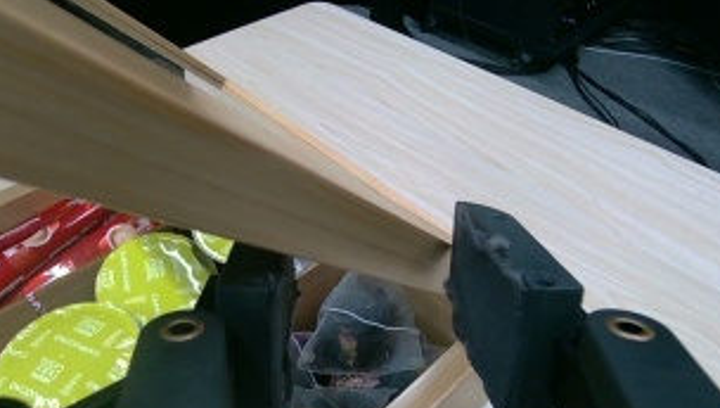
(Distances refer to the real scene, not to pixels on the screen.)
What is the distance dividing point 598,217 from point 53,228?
34.3 cm

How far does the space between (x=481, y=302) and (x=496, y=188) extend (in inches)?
12.27

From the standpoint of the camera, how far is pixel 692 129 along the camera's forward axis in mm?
1588

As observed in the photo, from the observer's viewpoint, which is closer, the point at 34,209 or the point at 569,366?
the point at 569,366

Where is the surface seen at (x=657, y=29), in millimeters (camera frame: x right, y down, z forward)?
(1131, -665, 2030)

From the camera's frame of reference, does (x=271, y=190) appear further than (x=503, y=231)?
No

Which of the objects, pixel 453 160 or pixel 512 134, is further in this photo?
pixel 512 134

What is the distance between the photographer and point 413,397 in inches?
7.36

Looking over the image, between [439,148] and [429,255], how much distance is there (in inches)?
12.50

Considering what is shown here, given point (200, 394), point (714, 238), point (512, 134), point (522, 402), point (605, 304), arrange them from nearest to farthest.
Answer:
1. point (200, 394)
2. point (522, 402)
3. point (605, 304)
4. point (714, 238)
5. point (512, 134)

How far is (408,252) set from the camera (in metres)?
0.101

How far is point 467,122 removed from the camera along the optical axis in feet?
1.469

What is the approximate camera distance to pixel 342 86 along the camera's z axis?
48.3 centimetres

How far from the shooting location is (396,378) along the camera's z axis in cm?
21.6

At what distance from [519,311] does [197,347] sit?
4.4cm

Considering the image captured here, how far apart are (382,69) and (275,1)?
1.183m

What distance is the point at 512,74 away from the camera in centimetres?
176.1

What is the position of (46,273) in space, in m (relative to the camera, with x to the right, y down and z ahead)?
(-0.145, 0.032, 0.228)

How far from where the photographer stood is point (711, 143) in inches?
60.62

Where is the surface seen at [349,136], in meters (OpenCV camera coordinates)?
(-0.009, -0.056, 0.427)

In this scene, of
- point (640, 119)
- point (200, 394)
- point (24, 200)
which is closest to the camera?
point (200, 394)

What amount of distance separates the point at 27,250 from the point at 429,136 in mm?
302

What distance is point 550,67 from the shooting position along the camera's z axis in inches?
71.18
